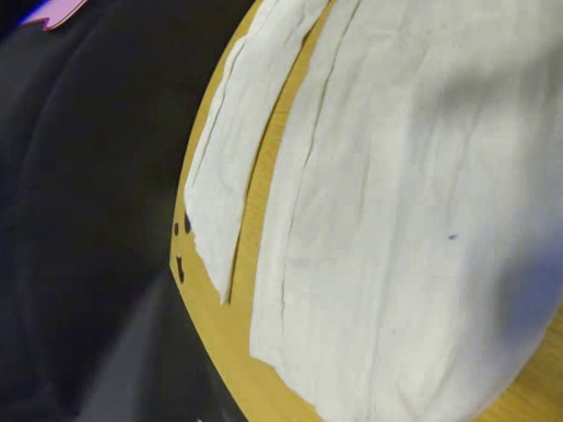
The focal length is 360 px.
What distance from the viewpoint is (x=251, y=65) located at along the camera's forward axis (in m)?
0.363

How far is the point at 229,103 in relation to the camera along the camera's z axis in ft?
1.301

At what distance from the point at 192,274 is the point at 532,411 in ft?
1.486

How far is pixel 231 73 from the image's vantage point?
41.7 cm

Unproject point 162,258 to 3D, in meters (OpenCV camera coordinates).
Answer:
(-0.237, 0.087, 0.656)

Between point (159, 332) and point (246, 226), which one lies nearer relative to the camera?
point (246, 226)

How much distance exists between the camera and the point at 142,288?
2.056ft

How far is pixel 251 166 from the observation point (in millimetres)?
304

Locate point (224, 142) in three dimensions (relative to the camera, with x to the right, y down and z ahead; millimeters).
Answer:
(-67, -86, 383)

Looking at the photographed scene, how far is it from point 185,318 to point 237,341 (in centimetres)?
38.3

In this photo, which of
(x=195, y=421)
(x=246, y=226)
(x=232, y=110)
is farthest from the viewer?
(x=195, y=421)

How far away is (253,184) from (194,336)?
47.7 centimetres

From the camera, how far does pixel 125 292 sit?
60.1 cm

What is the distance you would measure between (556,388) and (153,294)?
672 mm

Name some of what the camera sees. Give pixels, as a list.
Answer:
- black cloth wall (85, 251)

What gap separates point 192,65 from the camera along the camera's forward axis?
552 millimetres

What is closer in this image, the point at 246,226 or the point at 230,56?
the point at 246,226

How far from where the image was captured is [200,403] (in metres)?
0.583
